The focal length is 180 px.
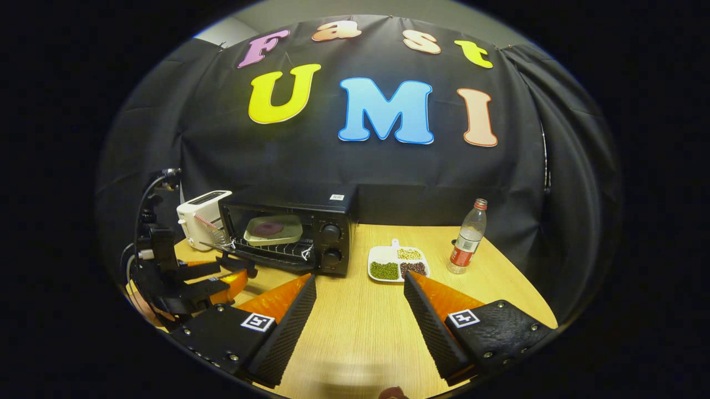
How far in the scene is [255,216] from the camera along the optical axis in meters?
0.404

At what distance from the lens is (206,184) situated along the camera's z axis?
0.670 meters

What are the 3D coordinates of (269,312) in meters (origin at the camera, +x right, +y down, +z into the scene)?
(-0.052, 0.072, 0.076)

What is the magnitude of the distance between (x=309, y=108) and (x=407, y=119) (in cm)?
35.7

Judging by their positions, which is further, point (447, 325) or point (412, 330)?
point (412, 330)

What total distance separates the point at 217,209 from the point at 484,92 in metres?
1.124

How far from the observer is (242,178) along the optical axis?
0.667 meters

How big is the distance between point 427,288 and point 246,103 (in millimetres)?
917

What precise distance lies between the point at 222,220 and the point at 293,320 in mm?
428

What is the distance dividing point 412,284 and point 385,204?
1.751 feet

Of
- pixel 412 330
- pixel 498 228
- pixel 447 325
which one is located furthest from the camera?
pixel 498 228

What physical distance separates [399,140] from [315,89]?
1.278ft

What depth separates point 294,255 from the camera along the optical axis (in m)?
0.362

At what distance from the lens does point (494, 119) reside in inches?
19.91

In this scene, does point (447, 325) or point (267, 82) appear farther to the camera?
point (267, 82)

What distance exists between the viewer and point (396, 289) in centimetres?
34.3

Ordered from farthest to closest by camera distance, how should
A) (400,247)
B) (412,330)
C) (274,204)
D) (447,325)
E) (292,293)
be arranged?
(400,247)
(274,204)
(412,330)
(292,293)
(447,325)

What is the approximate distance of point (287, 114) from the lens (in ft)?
1.858

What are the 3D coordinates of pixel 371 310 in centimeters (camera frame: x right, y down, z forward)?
(2.6, 23.3, 28.4)

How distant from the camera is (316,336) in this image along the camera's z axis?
0.707 feet

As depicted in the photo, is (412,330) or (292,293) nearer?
(292,293)

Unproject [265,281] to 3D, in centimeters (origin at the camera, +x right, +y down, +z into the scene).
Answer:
(-20.8, 20.1, 32.7)

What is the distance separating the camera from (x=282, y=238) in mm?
367
